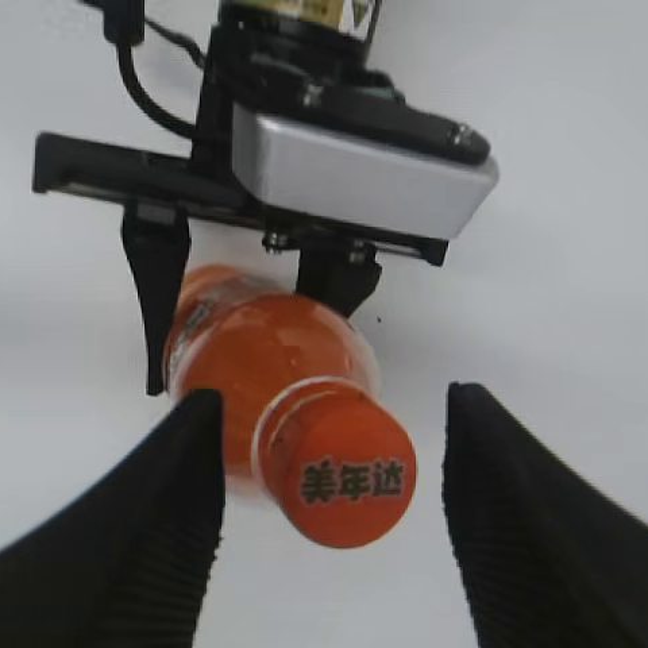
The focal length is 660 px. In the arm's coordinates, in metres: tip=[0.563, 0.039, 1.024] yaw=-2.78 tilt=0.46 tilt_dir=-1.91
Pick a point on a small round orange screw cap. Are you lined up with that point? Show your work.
Small round orange screw cap: at (351, 475)
Where the gripper would land: (315, 417)
Offset right in the picture ≈ 0.006 m
Offset up in the picture ≈ -0.012 m
Picture right, in the arm's axes = (cos(yaw), sin(yaw)) = (cos(-2.78), sin(-2.78)) = (-0.935, -0.354)
Picture up, in the arm's axes = (-sin(yaw), cos(yaw)) = (0.354, -0.935)
Move = offset right × picture right + offset up × picture up = 0.006 × (-0.935, -0.354) + (-0.012) × (0.354, -0.935) = (-0.010, 0.009) m
New position = tip + move = (0.563, 0.039) + (-0.010, 0.009) = (0.553, 0.048) m
Length of the move = √((-0.010)² + 0.009²) = 0.013 m
Lined up (within 0.02 m)? 0.013 < 0.02, so yes
